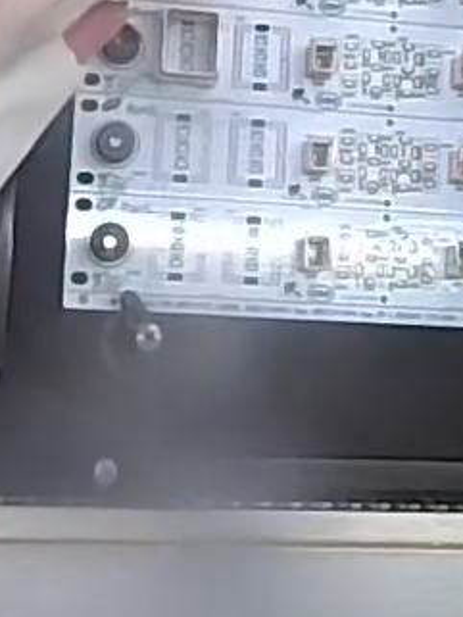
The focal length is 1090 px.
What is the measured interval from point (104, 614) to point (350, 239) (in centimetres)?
13.2

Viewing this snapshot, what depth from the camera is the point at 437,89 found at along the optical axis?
0.34 meters

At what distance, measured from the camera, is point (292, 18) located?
0.33 m

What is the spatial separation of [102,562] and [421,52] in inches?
7.22

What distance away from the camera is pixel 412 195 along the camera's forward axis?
339mm

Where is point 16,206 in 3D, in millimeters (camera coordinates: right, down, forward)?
(-63, -30, 316)

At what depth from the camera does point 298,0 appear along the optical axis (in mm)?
335

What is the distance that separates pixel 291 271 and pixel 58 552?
0.11 meters

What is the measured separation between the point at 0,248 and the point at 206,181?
0.07 m

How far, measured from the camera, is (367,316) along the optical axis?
337 mm

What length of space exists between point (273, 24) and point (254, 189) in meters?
0.05

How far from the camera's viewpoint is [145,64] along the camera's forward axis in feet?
1.07

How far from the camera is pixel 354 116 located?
13.25 inches

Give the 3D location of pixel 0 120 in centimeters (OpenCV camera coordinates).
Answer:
(-5.5, -4.5, 25.8)

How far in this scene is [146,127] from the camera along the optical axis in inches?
12.89

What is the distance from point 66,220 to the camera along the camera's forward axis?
323 millimetres

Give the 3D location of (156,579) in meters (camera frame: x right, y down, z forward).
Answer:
(-0.022, 0.079, 0.329)
